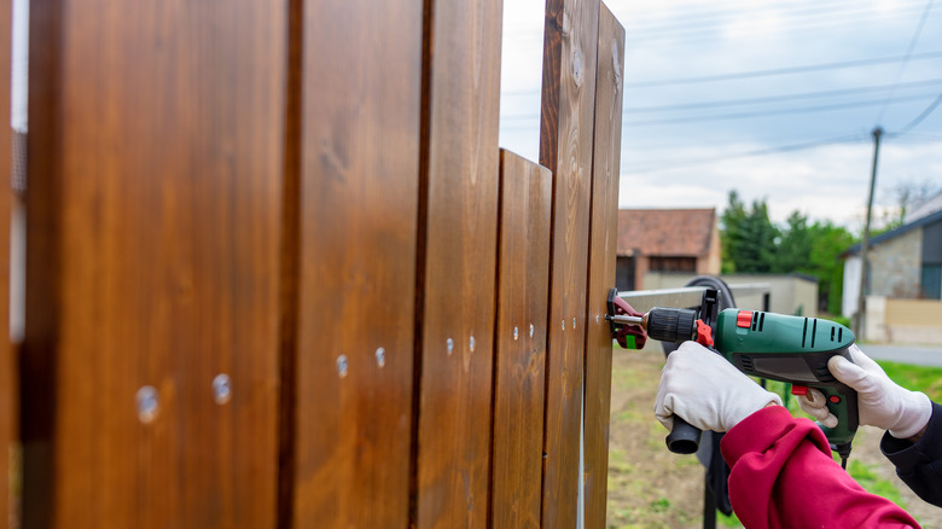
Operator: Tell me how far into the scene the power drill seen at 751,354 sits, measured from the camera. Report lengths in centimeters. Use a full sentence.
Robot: The power drill seen at 751,354 appears at a camera distance of 92.1 cm.
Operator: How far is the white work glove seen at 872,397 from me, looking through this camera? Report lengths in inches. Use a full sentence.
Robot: The depth of the white work glove seen at 872,397 is 36.0 in.
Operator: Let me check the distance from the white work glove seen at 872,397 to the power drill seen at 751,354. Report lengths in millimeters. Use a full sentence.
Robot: The white work glove seen at 872,397 and the power drill seen at 751,354 sit about 163 mm from each other.
